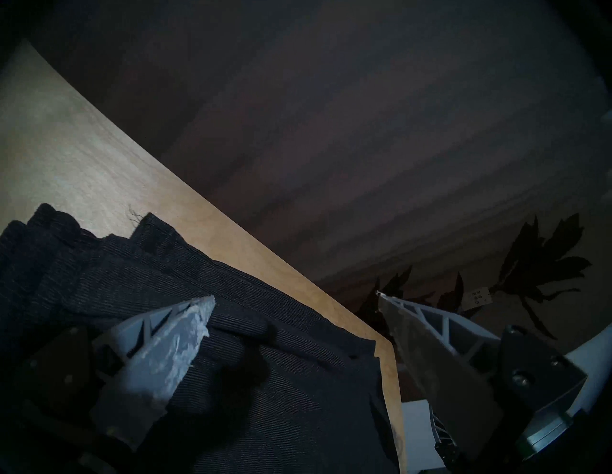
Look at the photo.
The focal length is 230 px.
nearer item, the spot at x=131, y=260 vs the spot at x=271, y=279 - the spot at x=131, y=260
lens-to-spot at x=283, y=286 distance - 303 mm
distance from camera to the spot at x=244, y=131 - 694 mm
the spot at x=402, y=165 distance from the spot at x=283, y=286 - 656 mm
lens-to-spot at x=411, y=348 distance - 84 mm
